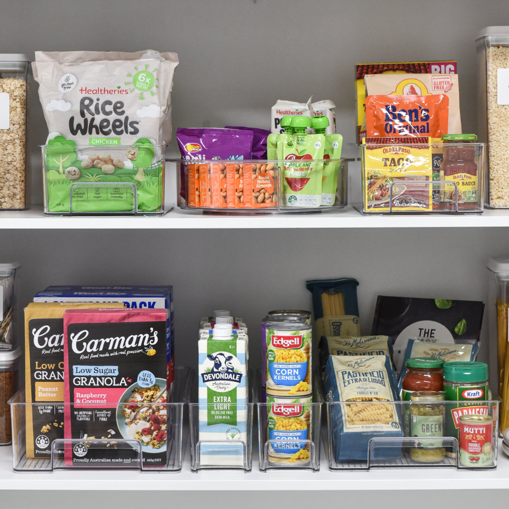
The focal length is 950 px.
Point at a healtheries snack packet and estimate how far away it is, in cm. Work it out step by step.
Location: (105, 127)
Edge pixels: (104, 210), (106, 51)
Size in pixels = sqrt((106 - 104)**2 + (210 - 51)**2) = 159 px
True size ~ 25.4 cm
Distance from the camera = focal length * true size / size in pixels = 950 * 25.4 / 159 = 151.8 cm
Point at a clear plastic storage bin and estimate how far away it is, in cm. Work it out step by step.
Location: (103, 444)
Edge pixels: (13, 442), (181, 431)
Size in pixels = sqrt((181 - 13)**2 + (442 - 431)**2) = 168 px
True size ~ 26.1 cm
Distance from the camera = focal length * true size / size in pixels = 950 * 26.1 / 168 = 147.6 cm
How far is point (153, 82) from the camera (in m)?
1.518
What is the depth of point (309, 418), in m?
1.474
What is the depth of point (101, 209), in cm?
149.5
